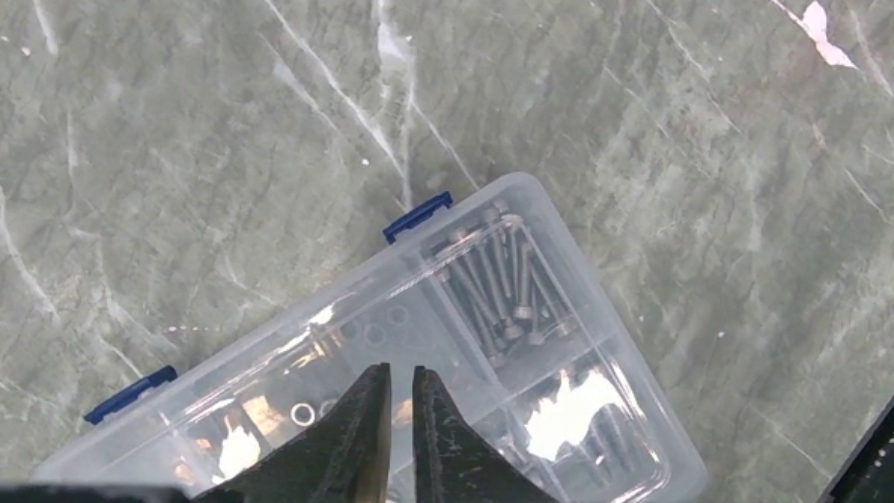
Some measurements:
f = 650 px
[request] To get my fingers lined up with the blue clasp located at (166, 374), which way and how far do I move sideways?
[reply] left 88 mm
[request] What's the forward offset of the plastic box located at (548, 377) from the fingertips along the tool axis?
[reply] ~54 mm
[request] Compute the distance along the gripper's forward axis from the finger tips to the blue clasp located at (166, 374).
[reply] ~46 mm
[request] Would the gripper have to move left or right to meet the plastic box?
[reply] right
